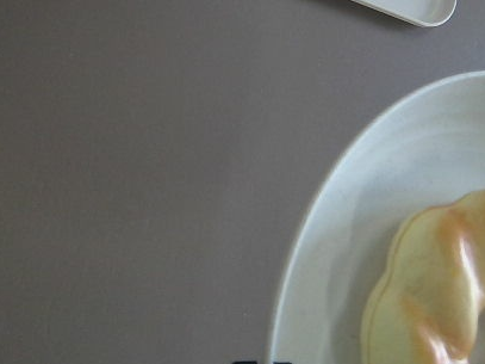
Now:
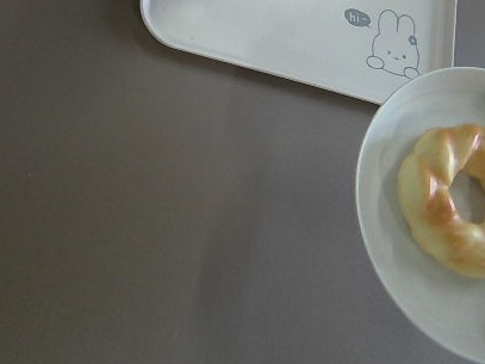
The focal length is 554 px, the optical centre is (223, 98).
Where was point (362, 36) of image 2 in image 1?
out of view
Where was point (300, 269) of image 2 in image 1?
[286, 174]
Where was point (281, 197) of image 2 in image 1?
[269, 98]
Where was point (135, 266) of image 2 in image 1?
[108, 155]
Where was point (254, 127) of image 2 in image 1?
[243, 22]
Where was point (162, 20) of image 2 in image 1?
out of view
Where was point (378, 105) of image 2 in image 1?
[377, 13]
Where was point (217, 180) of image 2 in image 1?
[201, 74]
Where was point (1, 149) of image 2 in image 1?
out of view
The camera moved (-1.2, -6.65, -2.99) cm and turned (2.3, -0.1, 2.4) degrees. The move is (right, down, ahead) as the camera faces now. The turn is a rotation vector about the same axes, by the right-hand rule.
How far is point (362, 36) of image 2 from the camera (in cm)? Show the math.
Same point in image 1: out of view, so can't triangulate
Depth by eye ~ 51.8 cm
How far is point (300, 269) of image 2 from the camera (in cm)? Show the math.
Same point in image 1: (286, 174)
Lens distortion: small
Without the rotation = (286, 174) rotated by (-2.3, 0.1, -2.4) degrees = (291, 194)
Parallax in y = 194 - 269 = -75 px
Pixels from centre = 194 - 98 = 96 px
Depth = (focal length * move down - pixels from centre * move ahead) / parallax = (554 * (-6.65) - 96 * (-2.99)) / (-75) = (-3684.1 - (-287.04)) / (-75) = -3397.06 / (-75) = 45.3 cm
